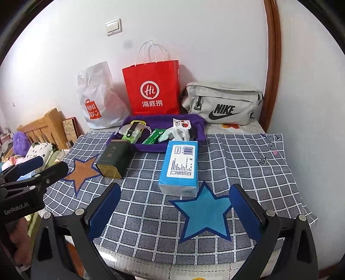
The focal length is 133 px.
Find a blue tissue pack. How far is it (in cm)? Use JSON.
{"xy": [180, 165], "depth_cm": 32.7}
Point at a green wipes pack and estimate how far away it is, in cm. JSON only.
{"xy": [153, 135], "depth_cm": 51.2}
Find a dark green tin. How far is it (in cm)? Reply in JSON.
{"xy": [114, 158], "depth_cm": 35.5}
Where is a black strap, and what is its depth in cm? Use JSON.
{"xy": [131, 131], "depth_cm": 47.4}
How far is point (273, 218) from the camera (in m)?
0.056
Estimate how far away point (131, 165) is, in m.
0.417
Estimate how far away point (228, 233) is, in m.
0.227
